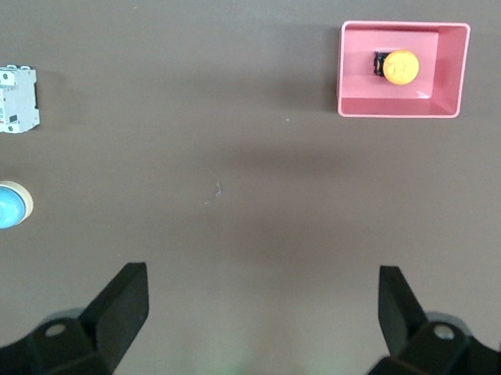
What's the spacing between the jaw tips and the untouched yellow button? I need it in inches.
~13.0 inches
How far sideways must you move the gripper to be aligned with the pink bin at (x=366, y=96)? I need it in inches.
right by 4.4 inches
find the forward offset of the pink bin from the fingertips along the tool axis
I need it in inches.
~14.7 inches
